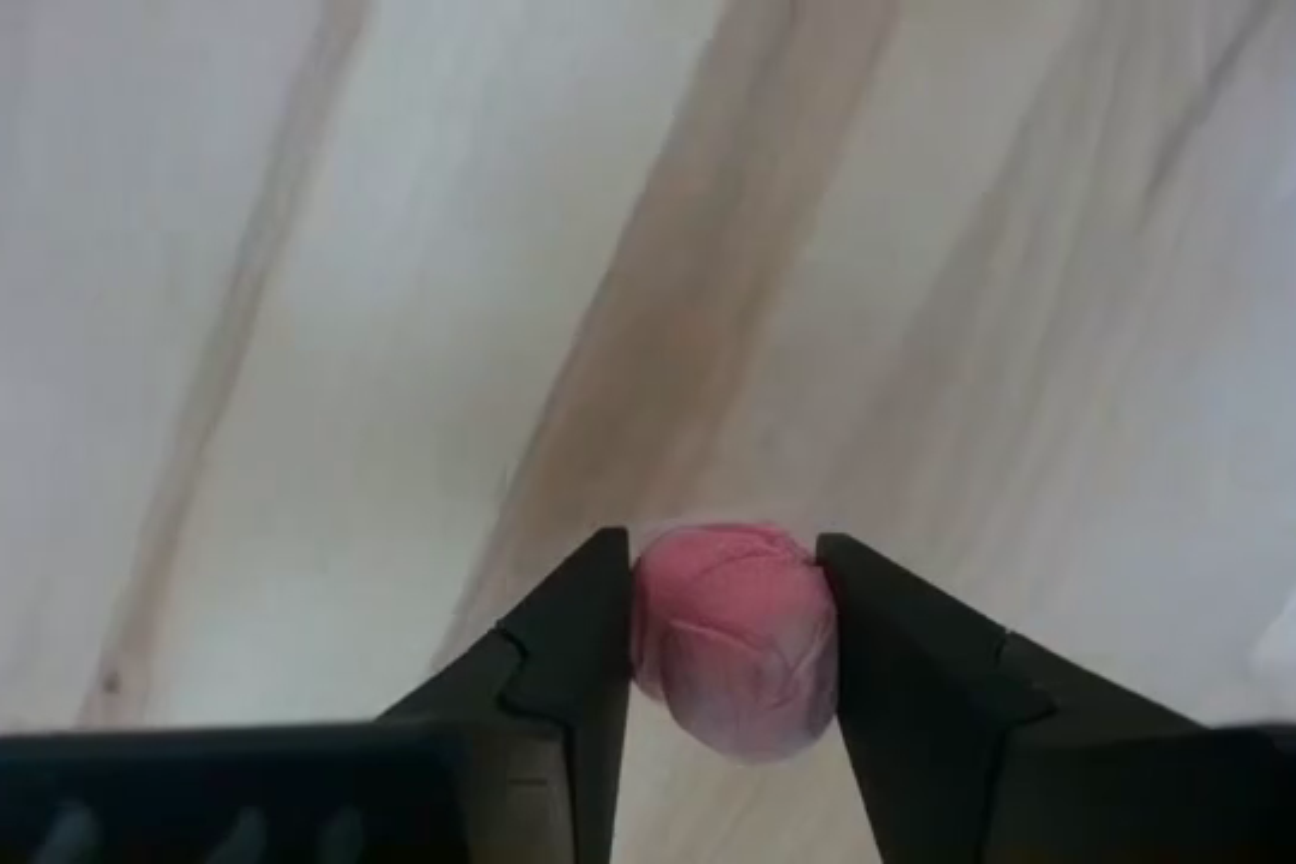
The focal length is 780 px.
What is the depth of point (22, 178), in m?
0.10
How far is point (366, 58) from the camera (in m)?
0.10
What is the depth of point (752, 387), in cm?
11.9
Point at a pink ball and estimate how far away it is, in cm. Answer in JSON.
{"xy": [733, 591], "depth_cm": 9.1}
